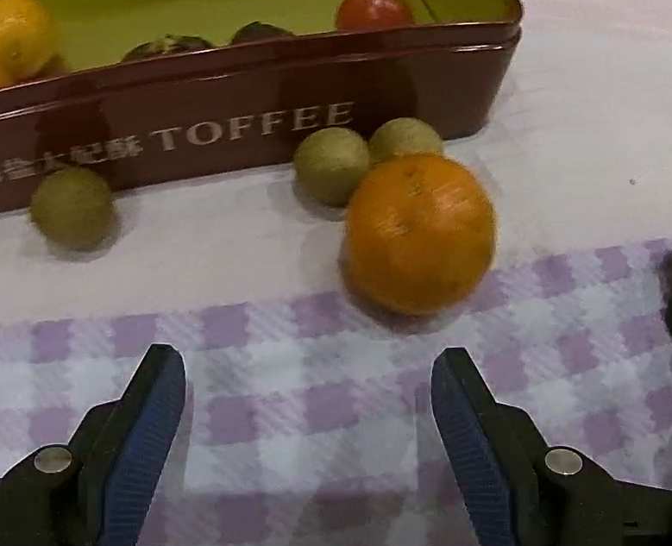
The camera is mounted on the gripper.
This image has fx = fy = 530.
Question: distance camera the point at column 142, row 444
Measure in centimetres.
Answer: 9.0 centimetres

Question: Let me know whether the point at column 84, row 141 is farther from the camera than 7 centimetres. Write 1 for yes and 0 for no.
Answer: 1

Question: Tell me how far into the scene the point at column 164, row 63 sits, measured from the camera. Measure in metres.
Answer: 0.121 metres

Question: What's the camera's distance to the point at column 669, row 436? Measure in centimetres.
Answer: 14.0 centimetres

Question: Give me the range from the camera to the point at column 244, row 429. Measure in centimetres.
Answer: 13.3 centimetres

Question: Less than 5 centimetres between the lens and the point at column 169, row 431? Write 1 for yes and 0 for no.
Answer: 0

